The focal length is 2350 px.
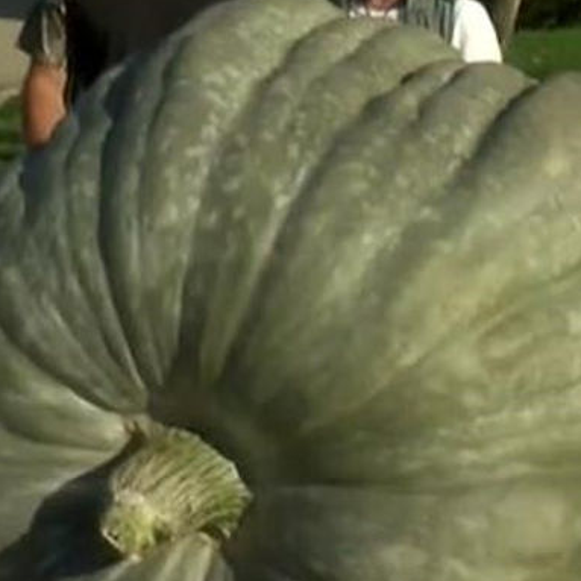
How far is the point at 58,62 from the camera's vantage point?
484 cm

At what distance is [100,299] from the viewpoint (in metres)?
3.17

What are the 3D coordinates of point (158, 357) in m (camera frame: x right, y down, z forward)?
(-0.18, 0.09, 3.14)

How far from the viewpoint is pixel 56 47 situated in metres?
4.84

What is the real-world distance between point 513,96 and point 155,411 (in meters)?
0.70

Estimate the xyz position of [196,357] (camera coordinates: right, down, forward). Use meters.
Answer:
(-0.12, 0.09, 3.12)

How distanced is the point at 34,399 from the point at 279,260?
391 millimetres

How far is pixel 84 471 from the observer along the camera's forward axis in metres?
3.20

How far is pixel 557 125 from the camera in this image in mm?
3288

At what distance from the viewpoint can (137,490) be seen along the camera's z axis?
9.84ft

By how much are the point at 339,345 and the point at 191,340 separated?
0.65ft

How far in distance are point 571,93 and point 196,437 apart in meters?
0.75

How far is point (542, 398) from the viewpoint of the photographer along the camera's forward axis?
315cm

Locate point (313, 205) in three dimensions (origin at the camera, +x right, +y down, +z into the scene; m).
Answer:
(0.03, -0.11, 3.15)

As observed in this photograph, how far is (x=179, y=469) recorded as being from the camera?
3055 millimetres

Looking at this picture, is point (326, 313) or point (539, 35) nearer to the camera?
point (326, 313)

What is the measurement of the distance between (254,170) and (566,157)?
44 cm

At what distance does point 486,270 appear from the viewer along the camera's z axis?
3.14 metres

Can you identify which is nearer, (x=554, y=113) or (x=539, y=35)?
(x=554, y=113)

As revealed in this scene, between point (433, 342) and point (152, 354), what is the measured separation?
0.38m
